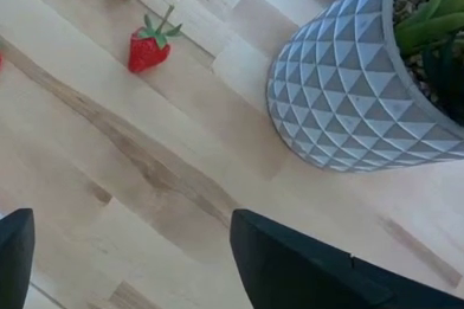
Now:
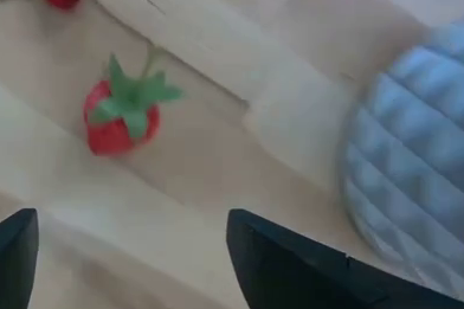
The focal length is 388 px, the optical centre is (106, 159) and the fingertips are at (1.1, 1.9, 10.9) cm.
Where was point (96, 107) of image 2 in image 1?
[137, 34]
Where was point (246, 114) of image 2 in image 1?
[213, 62]
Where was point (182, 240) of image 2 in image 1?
[179, 130]
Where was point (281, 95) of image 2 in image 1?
[232, 55]
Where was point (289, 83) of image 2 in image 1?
[236, 49]
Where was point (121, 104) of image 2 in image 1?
[153, 33]
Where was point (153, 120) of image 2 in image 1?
[167, 49]
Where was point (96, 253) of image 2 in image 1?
[127, 133]
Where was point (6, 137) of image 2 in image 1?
[80, 58]
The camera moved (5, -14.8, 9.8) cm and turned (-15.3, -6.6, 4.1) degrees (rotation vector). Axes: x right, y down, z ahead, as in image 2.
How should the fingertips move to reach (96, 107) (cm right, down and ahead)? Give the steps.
In image 1: (137, 34)
Lens distortion: small
With the camera's turn undone = (137, 34) rotated by (15.3, 6.6, -4.1) degrees = (176, -102)
Shift in y = -102 - 107 = -209 px
Pixels from centre = -102 - 159 = -261 px
Depth = (focal length · move down - pixels from centre · move ahead) / shift = (388 · (-14.8) - (-261) · 9.8) / (-209) = (-5742.4 - (-2557.8)) / (-209) = -3184.6 / (-209) = 15.2 cm
Right of the camera = (x - centre x) · depth / focal length = (96 - 106) · 15.2 / 388 = -0.4 cm
Down from the camera = (y - centre y) · depth / focal length = (107 - 159) · 15.2 / 388 = -2.0 cm
From the fingertips = (right, down, depth) - fingertips = (-0.4, -2.0, 15.2) - (1.1, 1.9, 10.9) = (-1.5, -3.9, 4.3) cm
Would the fingertips close on that exact spot? no
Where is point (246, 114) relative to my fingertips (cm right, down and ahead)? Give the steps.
In image 1: (213, 62)
Lens distortion: small
With the camera's turn undone = (213, 62) rotated by (15.3, 6.6, -4.1) degrees = (267, -77)
Shift in y = -77 - 114 = -191 px
Pixels from centre = -77 - 159 = -236 px
Depth = (focal length · move down - pixels from centre · move ahead) / shift = (388 · (-14.8) - (-236) · 9.8) / (-191) = (-5742.4 - (-2312.8)) / (-191) = -3429.6 / (-191) = 18.0 cm
Right of the camera = (x - centre x) · depth / focal length = (246 - 106) · 18.0 / 388 = 6.5 cm
Down from the camera = (y - centre y) · depth / focal length = (114 - 159) · 18.0 / 388 = -2.1 cm
From the fingertips = (right, down, depth) - fingertips = (6.5, -2.1, 18.0) - (1.1, 1.9, 10.9) = (5.4, -4.0, 7.1) cm
Would the fingertips close on that exact spot? no
